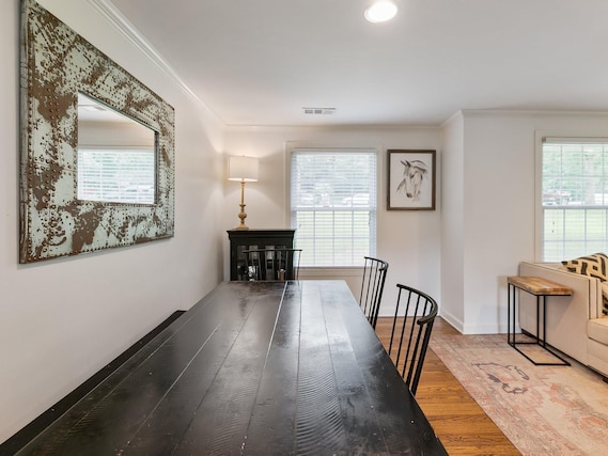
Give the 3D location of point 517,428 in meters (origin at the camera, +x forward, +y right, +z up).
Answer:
(1.96, 1.28, -1.20)

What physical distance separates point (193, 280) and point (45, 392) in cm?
176

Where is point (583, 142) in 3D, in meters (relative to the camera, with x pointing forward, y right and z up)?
(3.54, 3.07, 0.93)

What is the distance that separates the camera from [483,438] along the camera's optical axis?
1878mm

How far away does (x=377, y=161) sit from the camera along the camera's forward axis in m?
4.14

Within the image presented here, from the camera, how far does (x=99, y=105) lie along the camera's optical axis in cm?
174

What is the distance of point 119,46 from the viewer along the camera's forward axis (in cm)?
197

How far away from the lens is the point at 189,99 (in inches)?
119

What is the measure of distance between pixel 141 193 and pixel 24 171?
85cm

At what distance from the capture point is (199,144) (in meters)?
3.29

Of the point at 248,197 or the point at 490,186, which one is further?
the point at 248,197

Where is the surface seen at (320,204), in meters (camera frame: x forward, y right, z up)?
(4.19, 0.21, 0.29)

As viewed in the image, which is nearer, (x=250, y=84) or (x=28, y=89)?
(x=28, y=89)

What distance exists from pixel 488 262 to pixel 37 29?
3.94 metres

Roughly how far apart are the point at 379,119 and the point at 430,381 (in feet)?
9.13

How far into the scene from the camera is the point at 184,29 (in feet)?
6.72

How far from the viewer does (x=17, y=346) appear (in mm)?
1300

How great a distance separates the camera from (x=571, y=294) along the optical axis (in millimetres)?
2778

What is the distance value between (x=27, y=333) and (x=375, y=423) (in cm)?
136

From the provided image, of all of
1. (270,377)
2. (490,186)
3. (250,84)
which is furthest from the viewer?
(490,186)

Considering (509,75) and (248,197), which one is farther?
(248,197)

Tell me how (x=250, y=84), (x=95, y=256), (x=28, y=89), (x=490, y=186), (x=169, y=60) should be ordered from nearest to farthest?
1. (x=28, y=89)
2. (x=95, y=256)
3. (x=169, y=60)
4. (x=250, y=84)
5. (x=490, y=186)

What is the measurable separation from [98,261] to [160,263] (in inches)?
28.0
